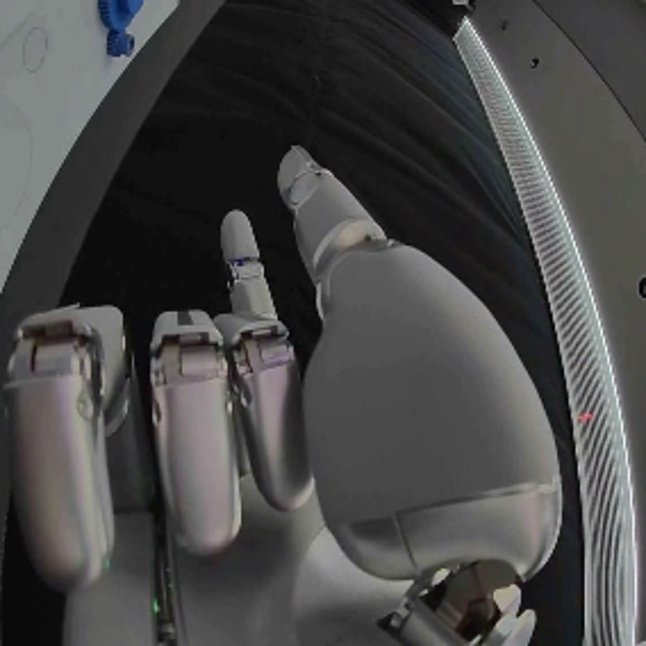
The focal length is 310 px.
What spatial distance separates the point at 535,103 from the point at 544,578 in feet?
6.44

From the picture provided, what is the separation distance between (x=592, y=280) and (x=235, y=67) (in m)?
1.56

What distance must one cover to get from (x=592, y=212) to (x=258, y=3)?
1679 millimetres

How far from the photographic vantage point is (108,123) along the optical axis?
0.803 ft

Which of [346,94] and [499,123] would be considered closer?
[346,94]

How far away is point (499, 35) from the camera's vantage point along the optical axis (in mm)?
1736

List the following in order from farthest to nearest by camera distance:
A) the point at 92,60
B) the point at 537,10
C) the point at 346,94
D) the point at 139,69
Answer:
the point at 537,10 → the point at 346,94 → the point at 139,69 → the point at 92,60

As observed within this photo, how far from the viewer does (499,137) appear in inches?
66.31

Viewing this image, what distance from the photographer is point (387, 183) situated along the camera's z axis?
36.28 inches

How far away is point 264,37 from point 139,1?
0.94 meters

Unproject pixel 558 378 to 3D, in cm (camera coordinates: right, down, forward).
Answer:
(101.7, 21.9, 110.0)

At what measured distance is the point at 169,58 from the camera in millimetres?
338

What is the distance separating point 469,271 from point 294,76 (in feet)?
2.66

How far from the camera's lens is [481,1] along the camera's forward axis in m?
1.96

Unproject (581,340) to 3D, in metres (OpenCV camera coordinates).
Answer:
(1.119, 0.089, 1.058)

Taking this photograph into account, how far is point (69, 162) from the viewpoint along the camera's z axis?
19.9cm

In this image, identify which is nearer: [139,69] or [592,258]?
[139,69]

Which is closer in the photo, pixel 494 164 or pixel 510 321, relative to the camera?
pixel 510 321

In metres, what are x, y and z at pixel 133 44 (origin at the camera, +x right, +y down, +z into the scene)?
(-0.167, -0.189, 0.189)

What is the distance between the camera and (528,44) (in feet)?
4.77

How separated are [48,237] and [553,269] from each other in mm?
1720

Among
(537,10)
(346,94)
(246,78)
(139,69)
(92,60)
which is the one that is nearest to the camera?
(92,60)

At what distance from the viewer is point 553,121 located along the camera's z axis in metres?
1.28
